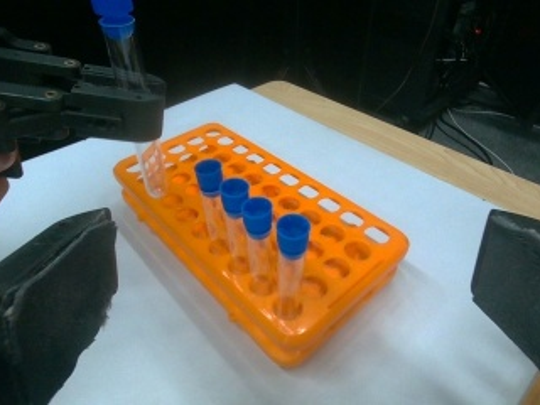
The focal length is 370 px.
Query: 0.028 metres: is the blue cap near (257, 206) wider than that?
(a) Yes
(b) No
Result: b
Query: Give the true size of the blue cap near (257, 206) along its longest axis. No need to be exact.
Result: 0.02 metres
